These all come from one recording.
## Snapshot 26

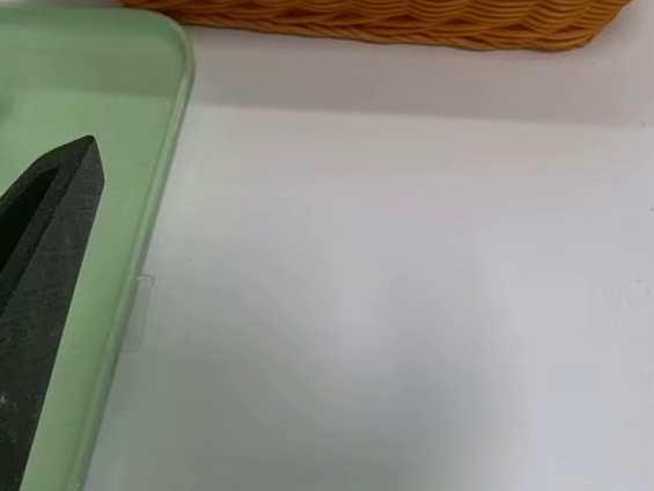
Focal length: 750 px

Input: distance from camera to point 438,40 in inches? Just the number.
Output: 13.2
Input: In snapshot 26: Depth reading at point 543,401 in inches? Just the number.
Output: 10.2
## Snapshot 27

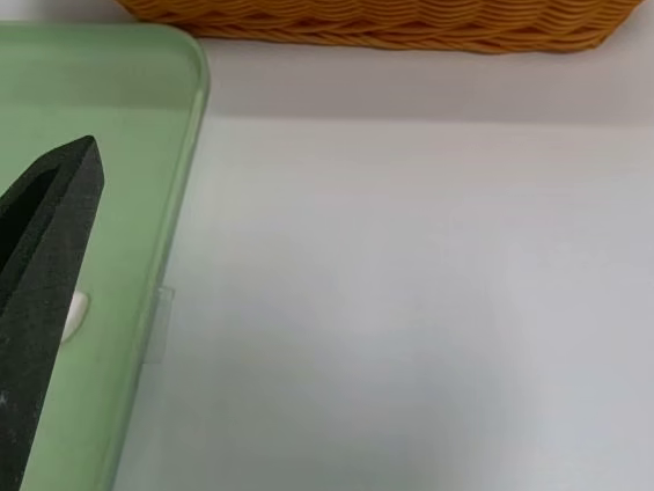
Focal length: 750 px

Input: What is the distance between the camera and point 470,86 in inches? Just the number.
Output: 13.1
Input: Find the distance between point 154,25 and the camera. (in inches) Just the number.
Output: 13.6
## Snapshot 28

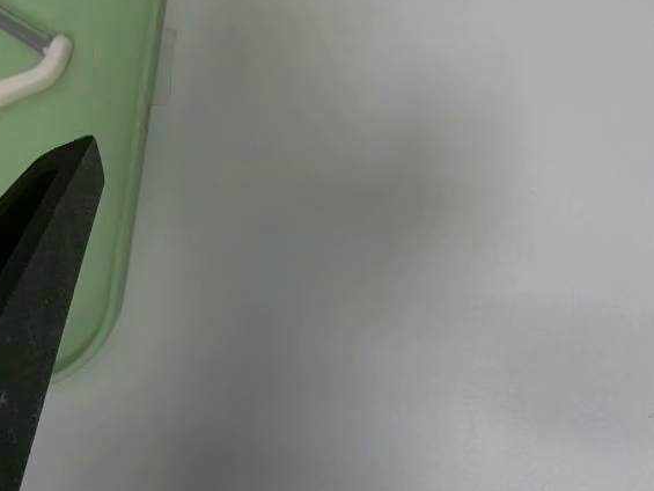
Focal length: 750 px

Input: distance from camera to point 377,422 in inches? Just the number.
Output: 10.5
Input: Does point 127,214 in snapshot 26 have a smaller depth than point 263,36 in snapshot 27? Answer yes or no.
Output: Yes.
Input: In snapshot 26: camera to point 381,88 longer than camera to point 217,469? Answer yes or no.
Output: Yes.
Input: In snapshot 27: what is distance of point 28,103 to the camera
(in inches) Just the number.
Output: 13.6
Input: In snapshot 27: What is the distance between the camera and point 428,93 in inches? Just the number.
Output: 13.0
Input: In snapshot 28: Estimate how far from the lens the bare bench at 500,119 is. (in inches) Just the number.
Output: 10.8
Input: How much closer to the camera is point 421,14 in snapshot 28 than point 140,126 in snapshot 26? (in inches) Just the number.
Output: 1.7
